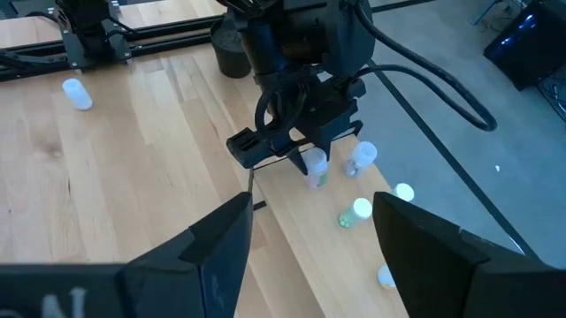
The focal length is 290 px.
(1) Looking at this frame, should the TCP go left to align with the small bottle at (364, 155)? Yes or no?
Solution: No
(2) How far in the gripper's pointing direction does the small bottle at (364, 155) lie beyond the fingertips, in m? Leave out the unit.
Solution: 0.297
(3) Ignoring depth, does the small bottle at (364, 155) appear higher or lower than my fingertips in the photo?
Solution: Higher
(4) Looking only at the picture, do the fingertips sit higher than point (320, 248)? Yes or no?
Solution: Yes
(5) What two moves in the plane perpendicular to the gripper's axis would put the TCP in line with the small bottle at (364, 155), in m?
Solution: right 0.109, down 0.087
